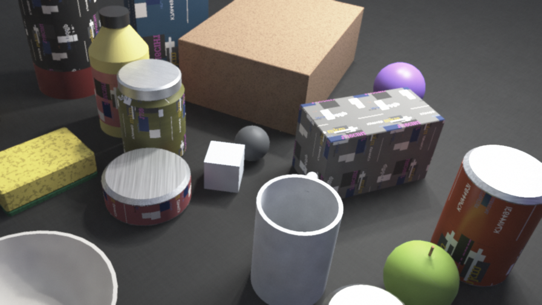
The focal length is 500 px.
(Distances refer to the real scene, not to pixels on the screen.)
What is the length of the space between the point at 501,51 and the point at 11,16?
0.824 metres

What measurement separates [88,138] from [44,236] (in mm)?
191

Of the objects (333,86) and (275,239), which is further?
(333,86)

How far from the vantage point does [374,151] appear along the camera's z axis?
0.502m

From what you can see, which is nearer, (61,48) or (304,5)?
(61,48)

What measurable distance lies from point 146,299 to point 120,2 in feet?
2.112

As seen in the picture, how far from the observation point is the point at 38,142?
514 mm

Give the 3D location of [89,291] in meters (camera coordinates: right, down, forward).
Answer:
(-0.145, 0.111, 0.399)

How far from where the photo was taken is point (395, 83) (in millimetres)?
626

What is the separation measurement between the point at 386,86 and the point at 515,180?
261mm

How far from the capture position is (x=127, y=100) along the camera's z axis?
496 mm

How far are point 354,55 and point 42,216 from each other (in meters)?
0.505

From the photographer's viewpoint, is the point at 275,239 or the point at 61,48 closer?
the point at 275,239

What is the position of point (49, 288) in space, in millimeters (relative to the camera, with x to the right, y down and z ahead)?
(-181, 111, 408)

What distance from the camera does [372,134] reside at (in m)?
0.485

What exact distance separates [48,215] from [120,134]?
0.135m

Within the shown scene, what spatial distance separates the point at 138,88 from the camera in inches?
19.04

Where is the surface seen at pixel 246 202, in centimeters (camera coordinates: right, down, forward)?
(-2.5, 5.1, 51.4)

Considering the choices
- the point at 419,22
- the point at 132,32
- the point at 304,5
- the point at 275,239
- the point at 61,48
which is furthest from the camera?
the point at 419,22

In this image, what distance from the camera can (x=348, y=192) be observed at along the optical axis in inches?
20.69

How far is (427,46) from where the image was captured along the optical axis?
844mm

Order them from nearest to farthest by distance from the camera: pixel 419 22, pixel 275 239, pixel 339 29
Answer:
1. pixel 275 239
2. pixel 339 29
3. pixel 419 22

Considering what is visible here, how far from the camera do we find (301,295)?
0.404 meters
